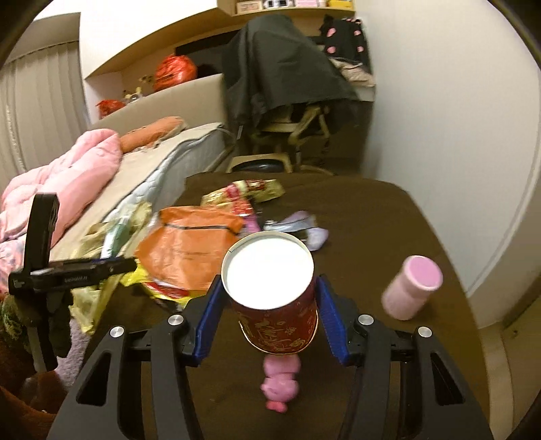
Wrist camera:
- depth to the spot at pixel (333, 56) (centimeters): 93.2
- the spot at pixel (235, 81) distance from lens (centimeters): 90.1
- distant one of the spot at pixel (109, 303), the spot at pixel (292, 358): spot at pixel (109, 303)
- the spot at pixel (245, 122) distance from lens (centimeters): 102.2
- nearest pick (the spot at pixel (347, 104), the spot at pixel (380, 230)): spot at pixel (380, 230)
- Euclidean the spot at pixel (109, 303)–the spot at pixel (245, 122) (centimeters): 105.1
